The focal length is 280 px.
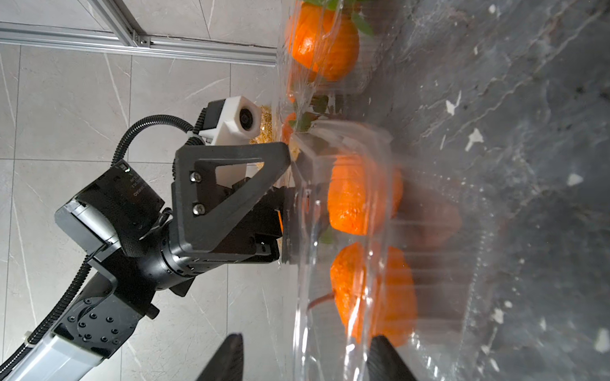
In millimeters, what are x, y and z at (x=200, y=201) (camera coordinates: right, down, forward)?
(-66, 7, 181)

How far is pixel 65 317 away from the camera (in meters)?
0.248

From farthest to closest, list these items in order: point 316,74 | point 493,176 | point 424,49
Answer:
1. point 316,74
2. point 424,49
3. point 493,176

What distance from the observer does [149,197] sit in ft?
0.858

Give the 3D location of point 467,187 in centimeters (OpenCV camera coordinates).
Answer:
(7.8, -0.1, 13.5)

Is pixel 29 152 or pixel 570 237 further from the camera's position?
pixel 29 152

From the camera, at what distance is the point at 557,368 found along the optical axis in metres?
0.095

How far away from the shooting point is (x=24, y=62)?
713 mm

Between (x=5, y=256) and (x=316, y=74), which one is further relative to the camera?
(x=5, y=256)

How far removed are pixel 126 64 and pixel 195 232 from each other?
76.6cm

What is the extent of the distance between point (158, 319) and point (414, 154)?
751mm

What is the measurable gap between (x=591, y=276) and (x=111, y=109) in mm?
897

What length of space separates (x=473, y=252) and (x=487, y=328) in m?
0.030

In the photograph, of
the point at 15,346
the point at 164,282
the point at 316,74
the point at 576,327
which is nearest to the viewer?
the point at 576,327

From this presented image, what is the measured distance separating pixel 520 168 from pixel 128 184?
0.897ft

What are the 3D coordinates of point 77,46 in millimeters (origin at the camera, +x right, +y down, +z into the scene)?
(-574, -339, 721)

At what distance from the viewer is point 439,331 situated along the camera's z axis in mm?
156

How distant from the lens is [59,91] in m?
0.720

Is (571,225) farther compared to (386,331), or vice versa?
(386,331)

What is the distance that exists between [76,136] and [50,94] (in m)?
0.116

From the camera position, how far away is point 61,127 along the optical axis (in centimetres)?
71.8

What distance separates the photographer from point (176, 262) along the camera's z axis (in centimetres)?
22.5

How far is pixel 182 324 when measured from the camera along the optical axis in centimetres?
71.8
